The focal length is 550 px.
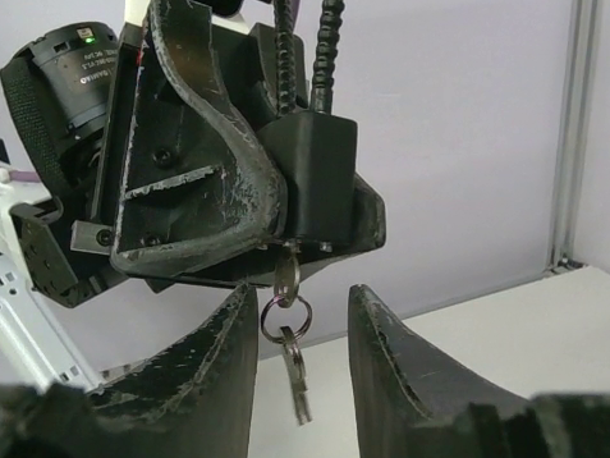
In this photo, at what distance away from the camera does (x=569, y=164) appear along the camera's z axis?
0.92 meters

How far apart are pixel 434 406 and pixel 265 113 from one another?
0.13 m

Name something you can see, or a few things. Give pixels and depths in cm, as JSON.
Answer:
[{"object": "round black motor", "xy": [65, 85], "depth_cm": 25.9}]

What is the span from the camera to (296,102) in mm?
184

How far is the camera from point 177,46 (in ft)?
0.59

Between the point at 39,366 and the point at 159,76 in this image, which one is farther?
the point at 39,366

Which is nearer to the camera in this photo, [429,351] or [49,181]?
[429,351]

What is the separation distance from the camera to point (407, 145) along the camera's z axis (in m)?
0.82

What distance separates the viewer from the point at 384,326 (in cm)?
10.9

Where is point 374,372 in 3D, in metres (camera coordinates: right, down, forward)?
(0.012, 0.024, 0.092)

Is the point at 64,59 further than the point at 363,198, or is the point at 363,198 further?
the point at 64,59

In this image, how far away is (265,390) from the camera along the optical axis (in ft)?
2.39

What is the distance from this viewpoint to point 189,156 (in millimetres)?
177

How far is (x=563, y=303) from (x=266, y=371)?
1.517ft

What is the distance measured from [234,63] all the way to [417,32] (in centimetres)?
61.9

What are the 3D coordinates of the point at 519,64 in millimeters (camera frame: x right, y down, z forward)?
(327, -250, 836)

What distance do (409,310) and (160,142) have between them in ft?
2.54

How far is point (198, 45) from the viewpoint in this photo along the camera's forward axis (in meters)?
0.19
